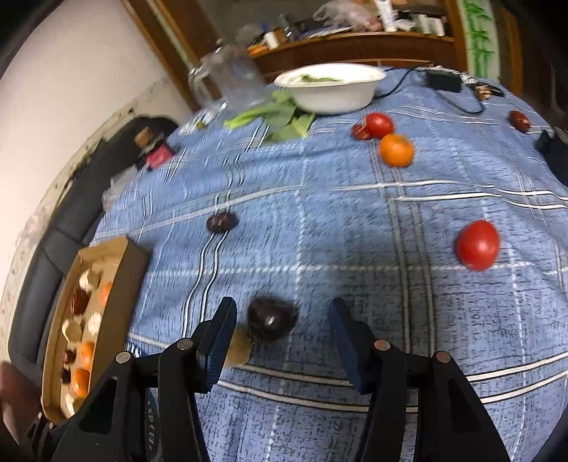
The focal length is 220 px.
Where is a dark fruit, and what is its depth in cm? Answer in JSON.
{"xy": [273, 318], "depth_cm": 11.6}
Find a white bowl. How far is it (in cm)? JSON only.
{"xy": [351, 93], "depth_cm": 20.4}
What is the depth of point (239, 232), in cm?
18.5
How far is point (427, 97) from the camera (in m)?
0.215
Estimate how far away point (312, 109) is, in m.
0.244
